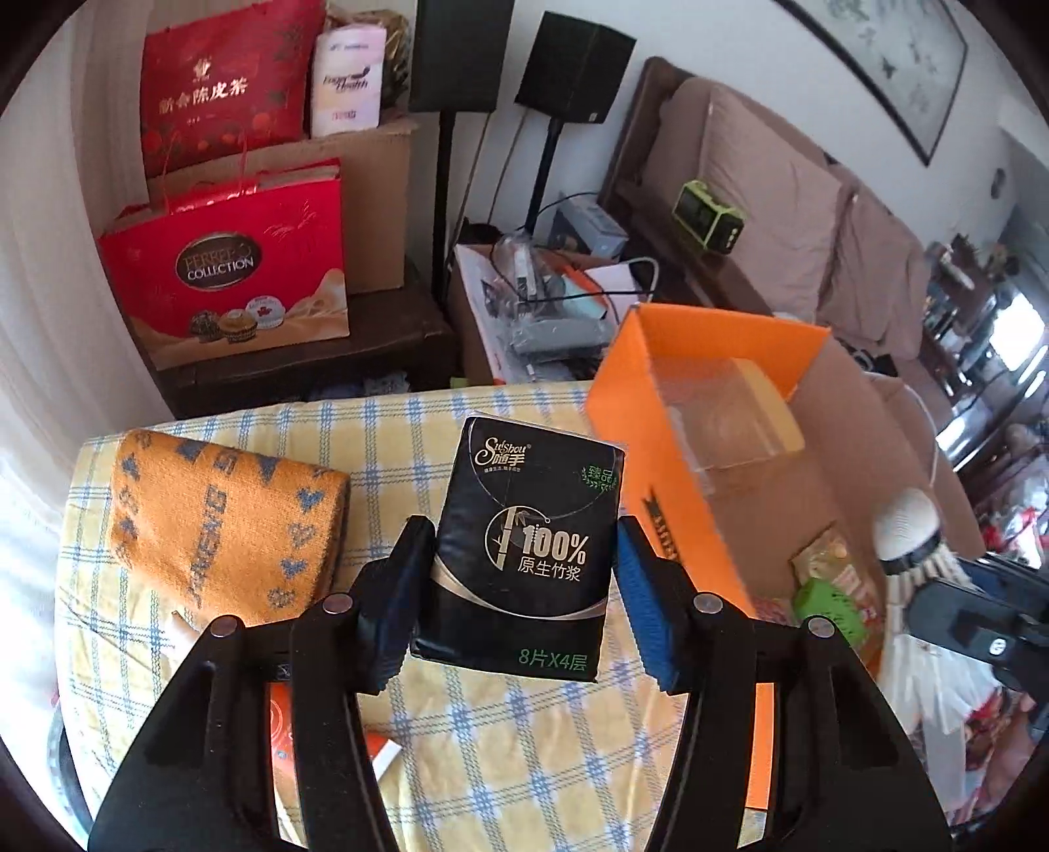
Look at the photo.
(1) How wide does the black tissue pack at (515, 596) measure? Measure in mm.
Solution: 48 mm
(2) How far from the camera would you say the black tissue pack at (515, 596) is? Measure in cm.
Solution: 9.8 cm
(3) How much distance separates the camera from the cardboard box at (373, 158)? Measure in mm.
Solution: 416 mm
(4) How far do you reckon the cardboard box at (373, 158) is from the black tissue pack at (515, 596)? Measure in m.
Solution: 0.535 m
